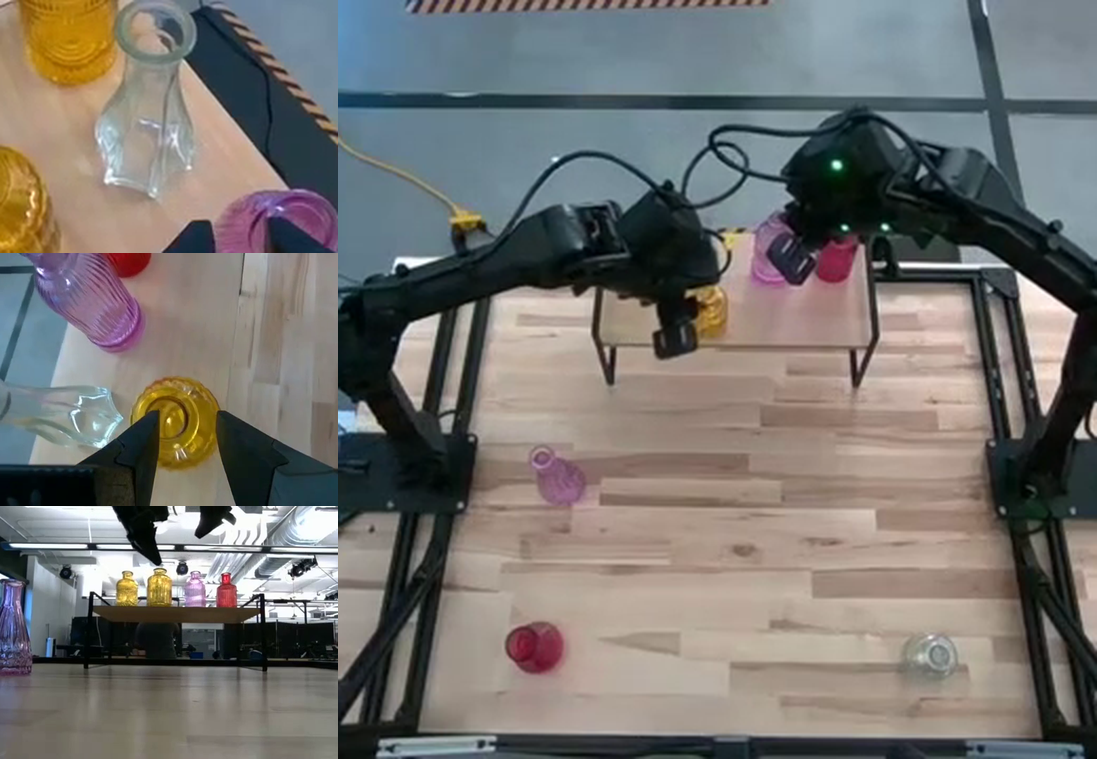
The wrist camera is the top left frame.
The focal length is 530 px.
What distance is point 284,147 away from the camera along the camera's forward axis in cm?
146.4

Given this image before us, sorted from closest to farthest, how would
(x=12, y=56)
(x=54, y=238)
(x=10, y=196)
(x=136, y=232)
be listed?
(x=10, y=196) → (x=54, y=238) → (x=136, y=232) → (x=12, y=56)

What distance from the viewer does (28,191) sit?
0.789ft

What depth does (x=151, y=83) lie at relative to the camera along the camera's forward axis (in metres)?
0.26

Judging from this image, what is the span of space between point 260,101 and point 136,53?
4.340 feet

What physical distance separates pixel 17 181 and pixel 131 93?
7.5 cm

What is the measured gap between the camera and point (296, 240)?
0.298 feet

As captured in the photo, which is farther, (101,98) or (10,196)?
(101,98)

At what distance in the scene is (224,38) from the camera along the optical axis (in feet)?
5.34

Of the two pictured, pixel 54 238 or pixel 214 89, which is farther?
pixel 214 89

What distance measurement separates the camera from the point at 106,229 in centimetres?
31.9

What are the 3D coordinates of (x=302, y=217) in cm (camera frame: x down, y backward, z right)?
(3.6, -20.2, 5.2)

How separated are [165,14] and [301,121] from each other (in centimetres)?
132.8

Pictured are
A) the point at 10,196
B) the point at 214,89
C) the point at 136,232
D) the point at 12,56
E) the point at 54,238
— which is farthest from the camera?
the point at 214,89

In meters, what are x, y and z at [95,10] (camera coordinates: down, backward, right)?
(-0.067, -0.310, -0.042)

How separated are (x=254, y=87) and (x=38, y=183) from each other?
1346 millimetres

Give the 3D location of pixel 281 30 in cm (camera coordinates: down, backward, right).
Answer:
(-30.8, -169.7, 36.4)

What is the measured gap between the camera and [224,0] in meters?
1.73

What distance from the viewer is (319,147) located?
4.843 ft

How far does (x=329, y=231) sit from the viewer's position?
20.2 cm

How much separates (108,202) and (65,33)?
0.11 meters

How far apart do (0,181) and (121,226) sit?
0.341 feet
